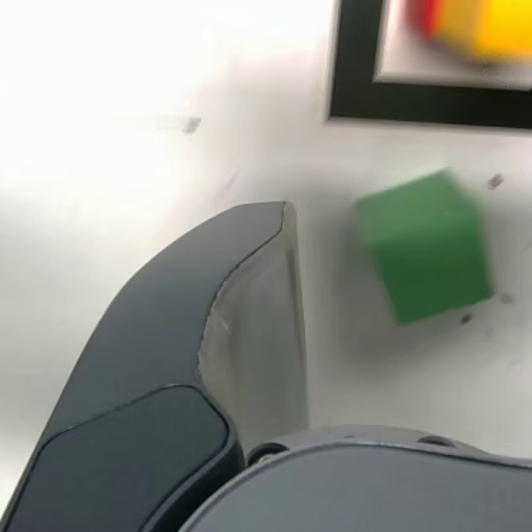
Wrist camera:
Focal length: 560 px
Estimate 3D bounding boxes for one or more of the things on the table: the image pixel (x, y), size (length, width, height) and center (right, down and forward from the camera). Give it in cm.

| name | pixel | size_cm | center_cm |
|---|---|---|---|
| green cube | [424, 237] | [4.3, 4.1, 3.7] | [6.3, -0.9, 22.3] |

